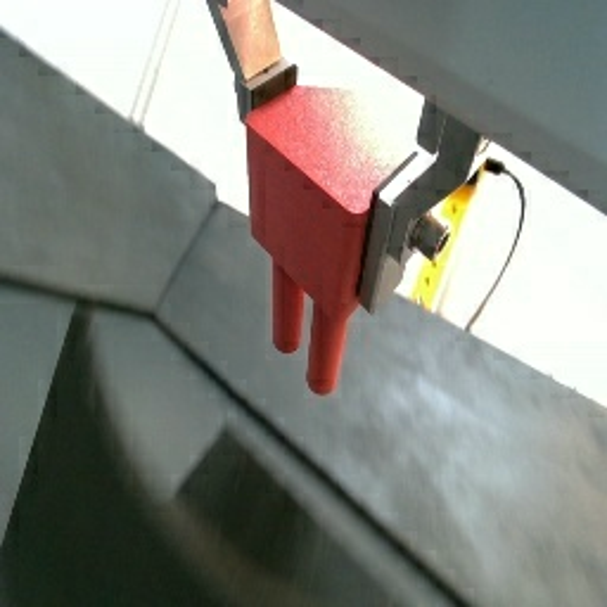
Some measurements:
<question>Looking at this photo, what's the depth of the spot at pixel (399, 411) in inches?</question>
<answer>13.4 inches</answer>
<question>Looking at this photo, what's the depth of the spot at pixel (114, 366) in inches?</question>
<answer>12.1 inches</answer>
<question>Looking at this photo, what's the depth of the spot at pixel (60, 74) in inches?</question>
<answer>16.4 inches</answer>
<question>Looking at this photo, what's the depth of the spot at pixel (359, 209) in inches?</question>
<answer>4.4 inches</answer>
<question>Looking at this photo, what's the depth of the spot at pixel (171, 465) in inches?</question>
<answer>9.0 inches</answer>
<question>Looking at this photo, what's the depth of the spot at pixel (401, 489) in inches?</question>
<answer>11.7 inches</answer>
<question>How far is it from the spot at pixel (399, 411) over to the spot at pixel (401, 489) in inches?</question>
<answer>2.3 inches</answer>
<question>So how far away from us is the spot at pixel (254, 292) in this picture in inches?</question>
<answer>18.1 inches</answer>
